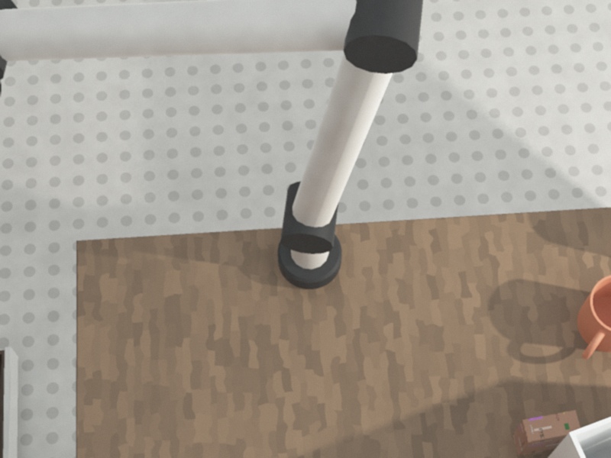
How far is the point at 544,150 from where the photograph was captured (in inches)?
106.37

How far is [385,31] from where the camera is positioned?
1117 mm

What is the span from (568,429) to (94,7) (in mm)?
808

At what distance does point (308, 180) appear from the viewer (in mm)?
1476

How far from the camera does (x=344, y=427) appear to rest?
1.67 metres

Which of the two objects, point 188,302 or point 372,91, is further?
point 188,302

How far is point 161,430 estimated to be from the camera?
166.6 centimetres

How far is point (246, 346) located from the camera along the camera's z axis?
171.1 centimetres

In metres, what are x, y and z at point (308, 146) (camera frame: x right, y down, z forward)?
(0.006, -0.181, 2.706)

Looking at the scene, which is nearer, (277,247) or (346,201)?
(277,247)

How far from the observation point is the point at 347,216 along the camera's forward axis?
2642 millimetres

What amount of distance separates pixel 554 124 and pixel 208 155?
0.76m

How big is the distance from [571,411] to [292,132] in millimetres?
1267

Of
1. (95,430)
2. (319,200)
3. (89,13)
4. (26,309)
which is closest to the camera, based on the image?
(89,13)

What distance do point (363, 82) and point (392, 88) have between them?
5.103 feet

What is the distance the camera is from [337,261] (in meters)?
1.72

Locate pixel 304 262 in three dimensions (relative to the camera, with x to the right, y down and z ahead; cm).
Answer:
(-0.2, 4.6, 169.6)
